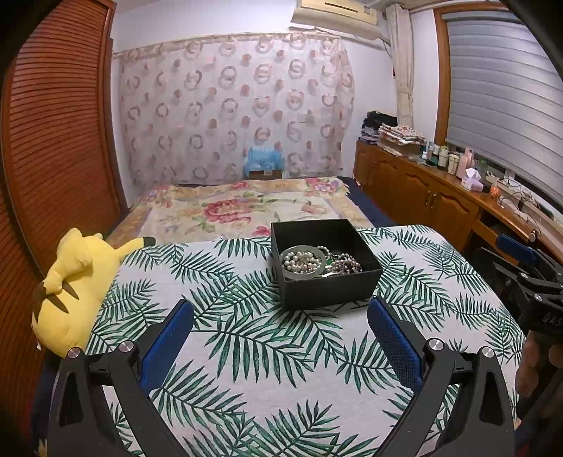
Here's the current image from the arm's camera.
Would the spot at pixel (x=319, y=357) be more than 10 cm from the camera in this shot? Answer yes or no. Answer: Yes
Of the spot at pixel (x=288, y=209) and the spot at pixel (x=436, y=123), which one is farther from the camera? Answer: The spot at pixel (x=436, y=123)
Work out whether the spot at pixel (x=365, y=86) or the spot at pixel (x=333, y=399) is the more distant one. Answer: The spot at pixel (x=365, y=86)
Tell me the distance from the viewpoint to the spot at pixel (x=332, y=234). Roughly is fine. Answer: 36 cm
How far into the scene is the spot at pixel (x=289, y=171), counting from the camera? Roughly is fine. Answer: 212 cm
